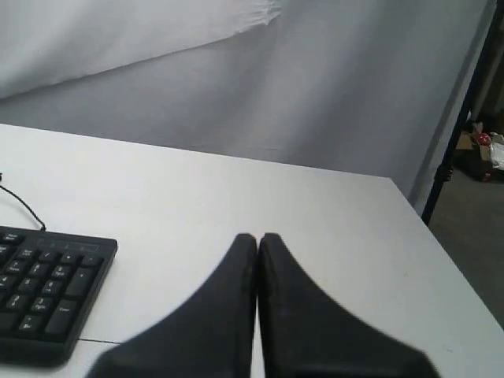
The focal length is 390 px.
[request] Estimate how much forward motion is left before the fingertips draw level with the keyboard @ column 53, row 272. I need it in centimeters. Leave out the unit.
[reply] 19.8
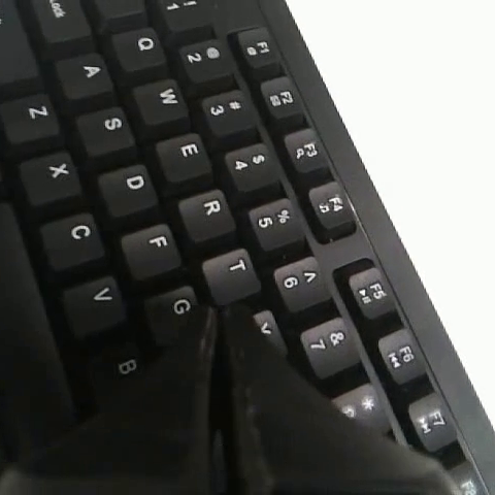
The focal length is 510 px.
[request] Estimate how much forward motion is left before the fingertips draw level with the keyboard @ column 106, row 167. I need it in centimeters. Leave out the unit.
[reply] 4.2
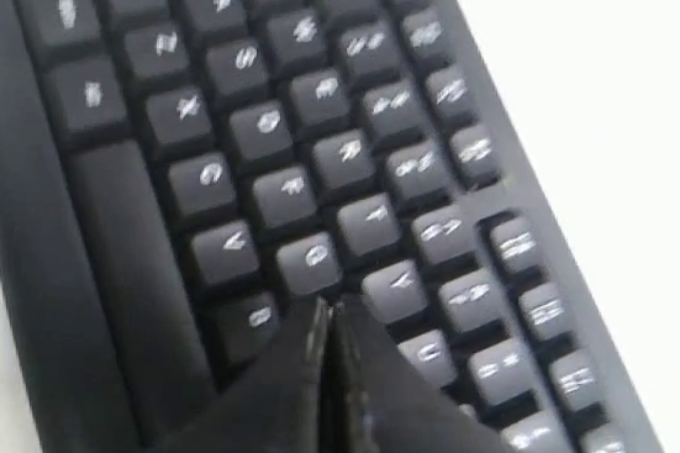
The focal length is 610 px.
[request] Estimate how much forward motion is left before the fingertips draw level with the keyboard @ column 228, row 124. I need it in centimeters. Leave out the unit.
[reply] 5.5
